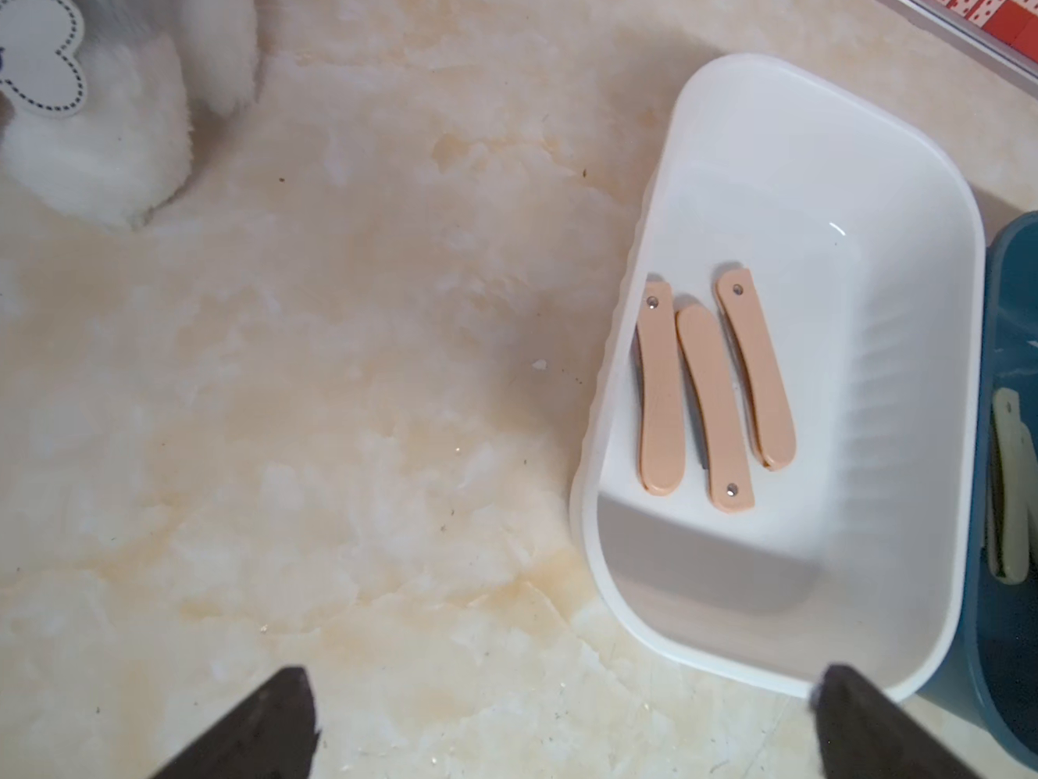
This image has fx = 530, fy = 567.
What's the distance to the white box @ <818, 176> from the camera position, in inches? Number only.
11.2
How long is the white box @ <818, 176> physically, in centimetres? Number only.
24.8
